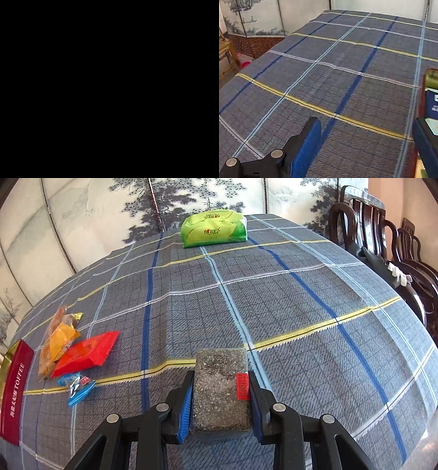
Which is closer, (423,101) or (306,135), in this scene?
(306,135)

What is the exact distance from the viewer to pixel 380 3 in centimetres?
69.1

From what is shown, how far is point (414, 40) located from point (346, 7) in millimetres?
514

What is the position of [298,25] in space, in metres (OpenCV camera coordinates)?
(-0.221, -0.431, 1.095)

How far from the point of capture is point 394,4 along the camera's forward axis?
0.659m

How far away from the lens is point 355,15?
58.7 centimetres

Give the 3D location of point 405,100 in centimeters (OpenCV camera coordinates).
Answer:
(12.2, 2.0, 24.9)

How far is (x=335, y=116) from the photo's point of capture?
0.245 meters

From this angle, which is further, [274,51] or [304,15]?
[304,15]

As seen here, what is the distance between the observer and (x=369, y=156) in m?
0.191

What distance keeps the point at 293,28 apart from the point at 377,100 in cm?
104.7

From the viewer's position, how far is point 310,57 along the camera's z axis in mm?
384

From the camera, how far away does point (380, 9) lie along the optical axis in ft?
2.335

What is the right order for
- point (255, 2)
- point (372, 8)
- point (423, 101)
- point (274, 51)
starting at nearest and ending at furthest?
point (423, 101)
point (274, 51)
point (372, 8)
point (255, 2)

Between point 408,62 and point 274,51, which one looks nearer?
point 408,62

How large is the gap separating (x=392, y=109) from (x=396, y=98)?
0.026 metres

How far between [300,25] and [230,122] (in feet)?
3.139

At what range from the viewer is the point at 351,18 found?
56.1 cm

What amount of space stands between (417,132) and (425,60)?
0.296 meters

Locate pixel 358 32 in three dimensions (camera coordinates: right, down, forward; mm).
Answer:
(82, -162, 459)

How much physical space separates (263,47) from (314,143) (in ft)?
5.058

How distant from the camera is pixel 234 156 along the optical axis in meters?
0.209

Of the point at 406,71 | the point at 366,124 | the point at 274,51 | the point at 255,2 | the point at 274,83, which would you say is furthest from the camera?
the point at 255,2
